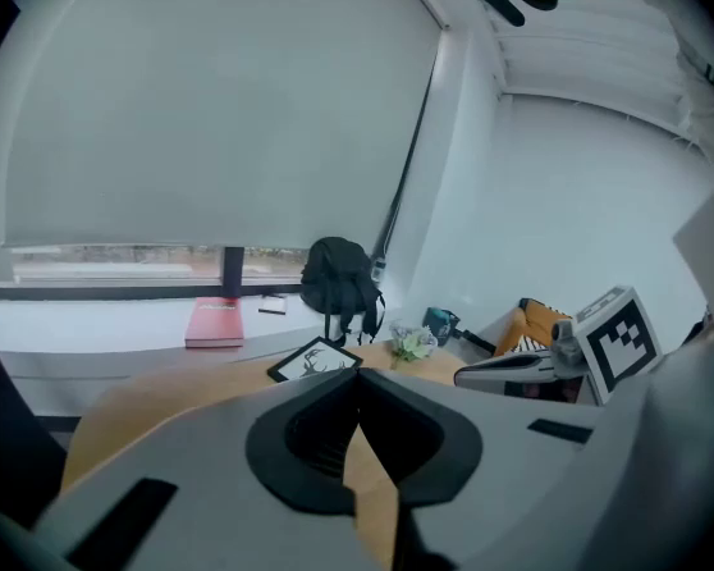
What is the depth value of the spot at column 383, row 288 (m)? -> 1.308 m
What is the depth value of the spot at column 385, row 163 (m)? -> 0.967 m
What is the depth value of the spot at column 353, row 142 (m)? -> 0.772 m
